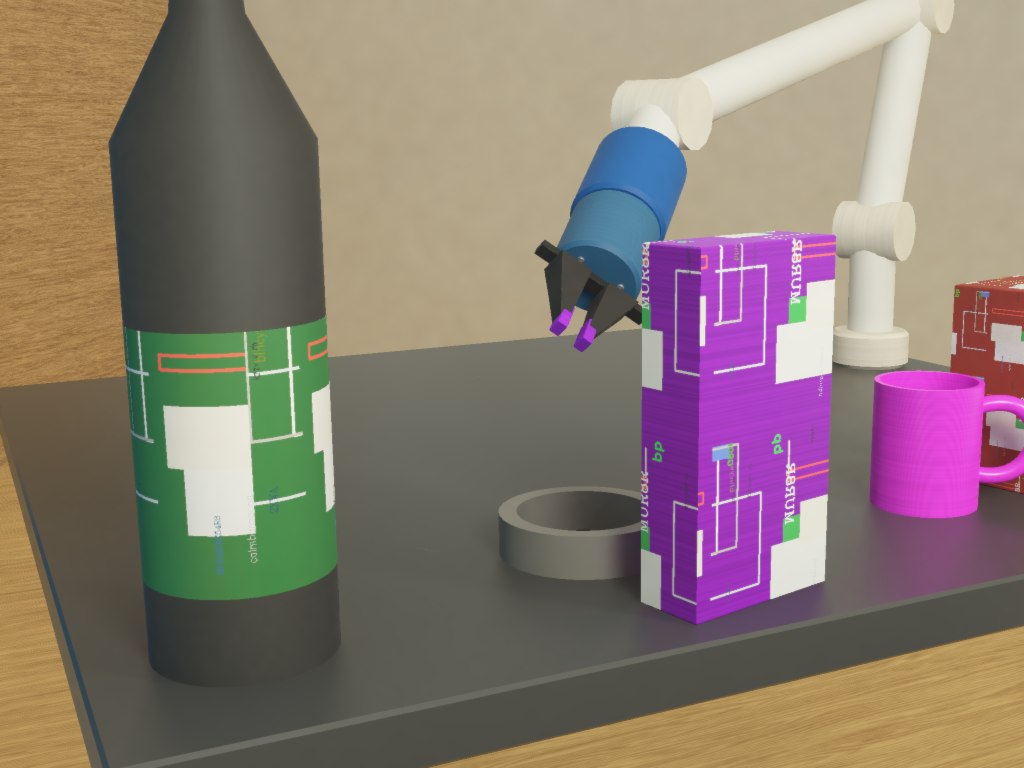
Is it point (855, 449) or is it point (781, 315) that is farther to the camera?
point (855, 449)

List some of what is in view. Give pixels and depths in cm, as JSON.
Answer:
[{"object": "mug", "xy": [933, 443], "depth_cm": 75.3}]

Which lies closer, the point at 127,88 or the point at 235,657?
the point at 235,657

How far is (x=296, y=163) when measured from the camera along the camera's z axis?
522 millimetres

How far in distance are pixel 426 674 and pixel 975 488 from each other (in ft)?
1.29

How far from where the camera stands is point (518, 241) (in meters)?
4.47

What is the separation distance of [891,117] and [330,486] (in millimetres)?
850

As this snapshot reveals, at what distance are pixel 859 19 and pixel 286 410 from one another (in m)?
0.83

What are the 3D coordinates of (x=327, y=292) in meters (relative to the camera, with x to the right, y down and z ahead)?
(-0.700, -0.347, 4.763)

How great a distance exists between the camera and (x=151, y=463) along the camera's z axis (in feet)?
1.75

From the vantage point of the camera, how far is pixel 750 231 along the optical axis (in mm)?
4196

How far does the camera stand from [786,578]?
63.8 cm

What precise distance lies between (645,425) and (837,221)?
68.7 cm

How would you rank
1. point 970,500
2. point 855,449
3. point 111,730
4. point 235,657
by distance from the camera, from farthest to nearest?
point 855,449, point 970,500, point 235,657, point 111,730

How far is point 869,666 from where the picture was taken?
92.50 inches

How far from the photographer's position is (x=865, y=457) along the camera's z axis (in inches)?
35.57

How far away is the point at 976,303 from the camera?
81.4 centimetres

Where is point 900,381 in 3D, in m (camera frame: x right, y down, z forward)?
(0.250, -0.002, 0.807)
